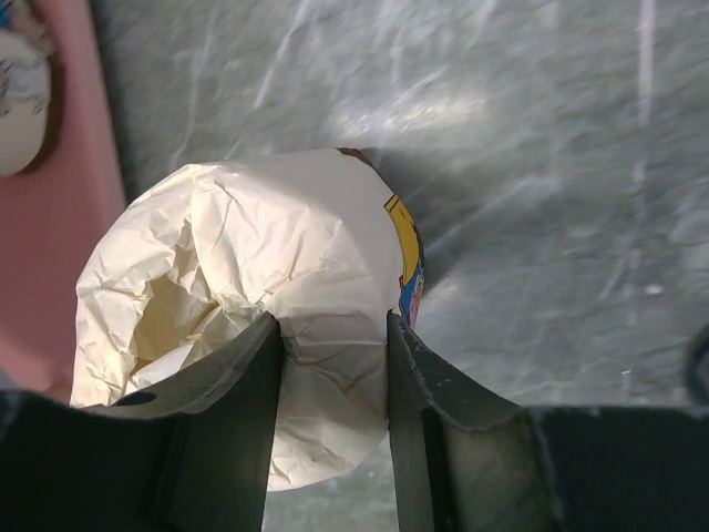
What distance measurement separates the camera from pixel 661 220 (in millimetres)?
197

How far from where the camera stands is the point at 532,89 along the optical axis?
200mm

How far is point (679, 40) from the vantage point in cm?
17.7

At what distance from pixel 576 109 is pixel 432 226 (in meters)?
0.087

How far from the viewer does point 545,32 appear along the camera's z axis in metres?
0.192

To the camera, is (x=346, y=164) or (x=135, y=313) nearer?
(x=135, y=313)

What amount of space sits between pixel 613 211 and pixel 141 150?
0.283m

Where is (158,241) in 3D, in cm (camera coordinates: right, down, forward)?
(-6.4, -0.9, 14.3)

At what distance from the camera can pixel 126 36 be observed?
10.50 inches

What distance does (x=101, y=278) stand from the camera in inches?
5.79

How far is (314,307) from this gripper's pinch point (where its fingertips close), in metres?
0.022

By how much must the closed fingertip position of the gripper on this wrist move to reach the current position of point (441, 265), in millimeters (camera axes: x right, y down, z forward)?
(55, -20, 90)

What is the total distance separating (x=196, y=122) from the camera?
26.7 cm

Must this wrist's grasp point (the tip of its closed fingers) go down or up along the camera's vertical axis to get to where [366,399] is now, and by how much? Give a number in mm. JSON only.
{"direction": "down", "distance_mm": 23}

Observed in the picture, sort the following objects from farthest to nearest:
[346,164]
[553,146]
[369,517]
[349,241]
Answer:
[369,517], [553,146], [346,164], [349,241]

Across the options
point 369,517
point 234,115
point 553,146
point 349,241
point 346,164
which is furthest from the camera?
point 369,517

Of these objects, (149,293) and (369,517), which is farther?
(369,517)

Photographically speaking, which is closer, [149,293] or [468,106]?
[149,293]

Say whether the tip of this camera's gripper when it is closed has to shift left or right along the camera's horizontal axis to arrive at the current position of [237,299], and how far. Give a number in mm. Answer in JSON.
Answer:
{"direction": "left", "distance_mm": 31}

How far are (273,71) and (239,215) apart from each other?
14.3 centimetres

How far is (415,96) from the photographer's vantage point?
21.9cm

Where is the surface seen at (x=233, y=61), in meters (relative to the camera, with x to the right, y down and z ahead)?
(-0.069, -0.119, 0.247)

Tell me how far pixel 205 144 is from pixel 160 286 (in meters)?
0.153

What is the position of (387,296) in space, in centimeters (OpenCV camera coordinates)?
(1.1, 0.9, 13.5)

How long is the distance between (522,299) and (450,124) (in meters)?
0.099

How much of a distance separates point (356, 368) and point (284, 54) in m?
0.184

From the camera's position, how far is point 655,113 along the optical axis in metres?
0.187
